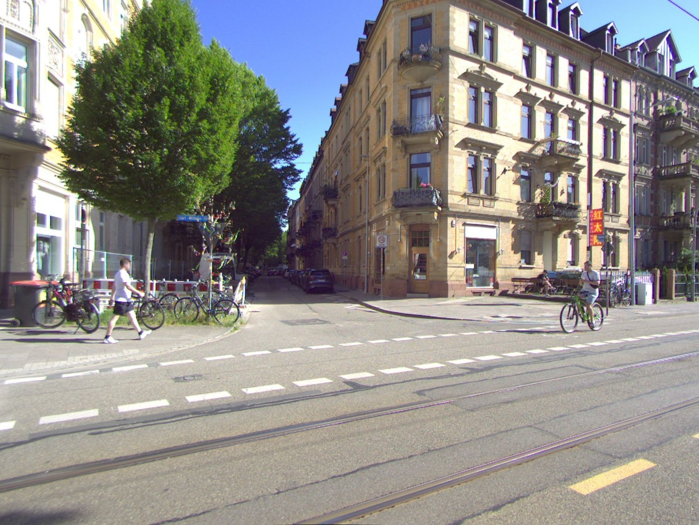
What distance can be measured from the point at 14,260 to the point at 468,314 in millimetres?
15029

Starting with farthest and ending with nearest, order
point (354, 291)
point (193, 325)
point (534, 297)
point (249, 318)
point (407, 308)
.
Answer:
point (354, 291), point (534, 297), point (407, 308), point (249, 318), point (193, 325)

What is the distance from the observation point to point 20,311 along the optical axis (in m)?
9.94

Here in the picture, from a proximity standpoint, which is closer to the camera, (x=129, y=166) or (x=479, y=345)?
(x=479, y=345)

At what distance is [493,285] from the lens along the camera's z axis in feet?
79.7

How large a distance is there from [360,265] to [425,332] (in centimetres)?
2154

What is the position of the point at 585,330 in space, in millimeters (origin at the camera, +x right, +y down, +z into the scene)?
(5491, 1526, 10249)

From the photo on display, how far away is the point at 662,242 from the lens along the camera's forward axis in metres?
35.5

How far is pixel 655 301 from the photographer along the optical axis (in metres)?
19.2

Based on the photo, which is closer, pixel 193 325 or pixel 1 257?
pixel 193 325

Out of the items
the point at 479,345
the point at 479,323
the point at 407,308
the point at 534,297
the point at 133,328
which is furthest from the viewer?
the point at 534,297

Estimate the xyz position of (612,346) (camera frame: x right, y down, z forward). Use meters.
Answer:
(4.96, 1.52, 8.33)

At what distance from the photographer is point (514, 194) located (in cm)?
2564

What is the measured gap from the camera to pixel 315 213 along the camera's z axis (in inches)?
2142

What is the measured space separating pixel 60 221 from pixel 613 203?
3394 centimetres

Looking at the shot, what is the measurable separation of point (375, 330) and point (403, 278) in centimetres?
1353

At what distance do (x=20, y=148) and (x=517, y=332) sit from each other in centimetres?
1574

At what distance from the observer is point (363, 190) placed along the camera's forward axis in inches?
1219

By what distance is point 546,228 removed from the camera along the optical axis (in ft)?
92.7

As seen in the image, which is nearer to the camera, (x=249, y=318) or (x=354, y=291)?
(x=249, y=318)

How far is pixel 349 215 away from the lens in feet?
114

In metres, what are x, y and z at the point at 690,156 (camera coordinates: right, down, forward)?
(26.02, -7.74, 34.09)

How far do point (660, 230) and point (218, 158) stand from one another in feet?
118
